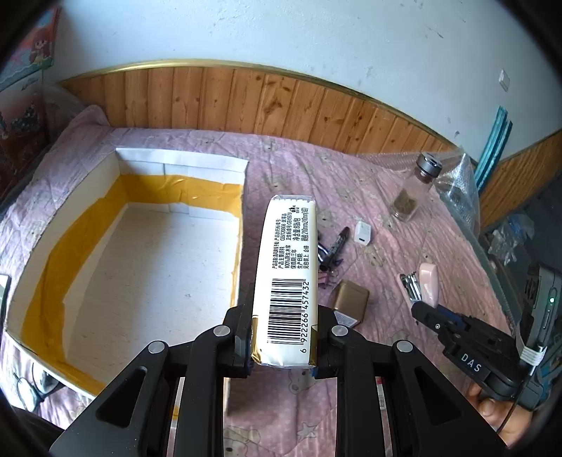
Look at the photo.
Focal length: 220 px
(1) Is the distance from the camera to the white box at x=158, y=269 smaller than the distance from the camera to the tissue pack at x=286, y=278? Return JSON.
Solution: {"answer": false}
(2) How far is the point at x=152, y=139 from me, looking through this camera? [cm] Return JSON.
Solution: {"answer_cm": 50.9}
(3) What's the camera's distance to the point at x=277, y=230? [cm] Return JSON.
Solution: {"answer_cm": 9.1}
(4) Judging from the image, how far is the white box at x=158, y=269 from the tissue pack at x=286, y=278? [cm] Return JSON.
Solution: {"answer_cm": 25.7}
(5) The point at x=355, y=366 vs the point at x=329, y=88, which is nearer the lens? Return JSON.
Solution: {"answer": "point at x=355, y=366"}
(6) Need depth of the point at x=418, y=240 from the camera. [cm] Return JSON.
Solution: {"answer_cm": 46.1}
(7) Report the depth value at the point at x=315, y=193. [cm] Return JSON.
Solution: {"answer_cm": 48.1}
